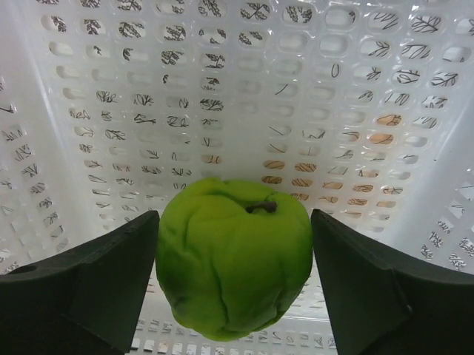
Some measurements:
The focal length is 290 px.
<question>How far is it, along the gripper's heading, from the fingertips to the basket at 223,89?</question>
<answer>Looks like 3.0 cm.</answer>
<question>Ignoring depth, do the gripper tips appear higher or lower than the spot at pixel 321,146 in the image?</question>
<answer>The gripper tips are lower in the image.</answer>
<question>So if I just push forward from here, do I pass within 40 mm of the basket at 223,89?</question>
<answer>No.</answer>
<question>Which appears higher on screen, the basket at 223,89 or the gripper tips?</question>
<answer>The basket at 223,89 is higher in the photo.</answer>
